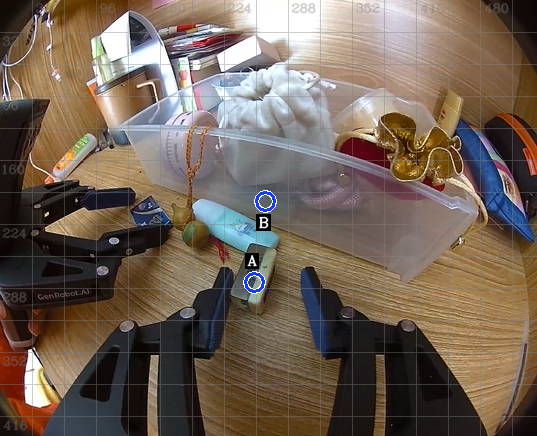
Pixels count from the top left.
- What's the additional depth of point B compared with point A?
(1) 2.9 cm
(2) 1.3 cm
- (1)
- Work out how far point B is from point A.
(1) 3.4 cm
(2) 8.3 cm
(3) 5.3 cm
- (3)
